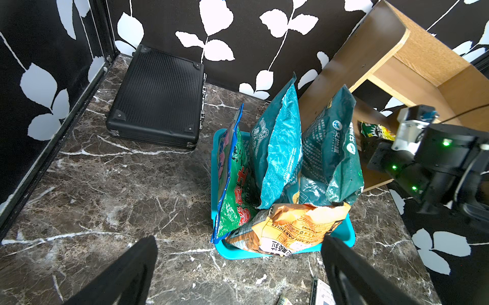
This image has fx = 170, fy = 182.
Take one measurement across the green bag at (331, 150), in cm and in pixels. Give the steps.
True size: about 18.3 cm
Edge pixels: (331, 100), (331, 203)
Size in the image = 203 - 100 = 103 px
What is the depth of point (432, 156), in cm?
26.8
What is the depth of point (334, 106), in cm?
31.9
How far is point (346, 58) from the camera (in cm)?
44.7
